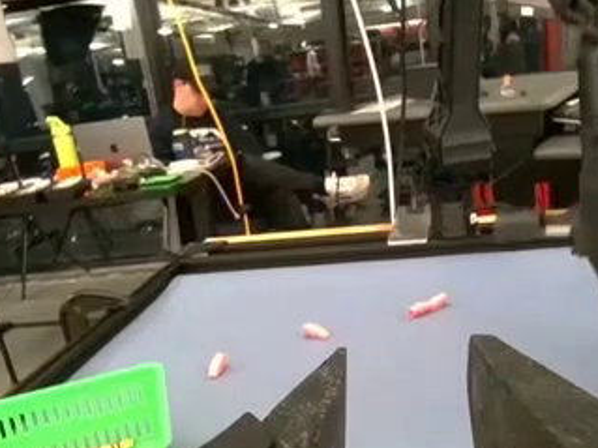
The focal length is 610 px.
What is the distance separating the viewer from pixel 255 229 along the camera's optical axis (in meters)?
2.574

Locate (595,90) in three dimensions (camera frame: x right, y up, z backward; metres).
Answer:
(0.196, 0.088, -0.393)

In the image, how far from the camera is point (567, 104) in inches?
42.90

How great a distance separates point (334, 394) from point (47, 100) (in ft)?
12.981

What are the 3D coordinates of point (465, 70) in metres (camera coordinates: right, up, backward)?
(0.186, 0.170, -0.672)

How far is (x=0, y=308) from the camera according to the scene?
139.09 inches

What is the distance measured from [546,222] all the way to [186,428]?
1.691 ft

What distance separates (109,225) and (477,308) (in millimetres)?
3377

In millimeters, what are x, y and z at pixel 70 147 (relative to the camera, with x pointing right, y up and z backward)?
(-931, 310, -2579)

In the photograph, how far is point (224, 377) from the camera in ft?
1.712

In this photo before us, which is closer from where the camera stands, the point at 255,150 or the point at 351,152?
the point at 351,152

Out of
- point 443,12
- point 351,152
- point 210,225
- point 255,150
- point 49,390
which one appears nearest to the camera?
point 49,390

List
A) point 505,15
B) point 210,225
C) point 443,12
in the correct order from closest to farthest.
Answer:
point 443,12, point 505,15, point 210,225

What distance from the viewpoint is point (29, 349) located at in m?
2.837

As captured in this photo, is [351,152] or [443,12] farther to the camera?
[351,152]

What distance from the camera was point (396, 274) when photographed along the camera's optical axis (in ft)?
2.296

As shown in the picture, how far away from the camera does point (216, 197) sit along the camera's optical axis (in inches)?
96.47

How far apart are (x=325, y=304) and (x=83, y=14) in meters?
3.464

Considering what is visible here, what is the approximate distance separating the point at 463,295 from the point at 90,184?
1.871m

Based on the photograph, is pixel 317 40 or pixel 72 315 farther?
pixel 317 40

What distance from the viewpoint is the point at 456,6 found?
0.646 meters

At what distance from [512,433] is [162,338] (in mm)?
578

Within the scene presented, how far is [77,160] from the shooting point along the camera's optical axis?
2.583m
